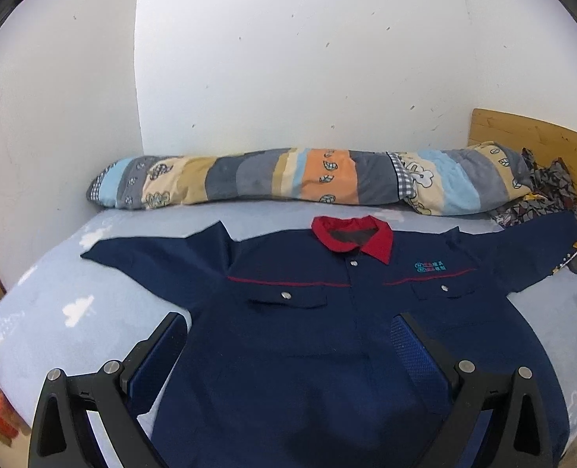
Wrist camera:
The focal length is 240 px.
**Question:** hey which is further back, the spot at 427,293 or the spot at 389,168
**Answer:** the spot at 389,168

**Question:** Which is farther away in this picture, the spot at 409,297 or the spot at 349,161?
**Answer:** the spot at 349,161

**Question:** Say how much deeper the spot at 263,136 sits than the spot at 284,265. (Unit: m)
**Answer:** 0.731 meters

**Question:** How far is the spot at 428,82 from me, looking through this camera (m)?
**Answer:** 0.934 meters

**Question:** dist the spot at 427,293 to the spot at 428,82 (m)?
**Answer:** 1.195 meters

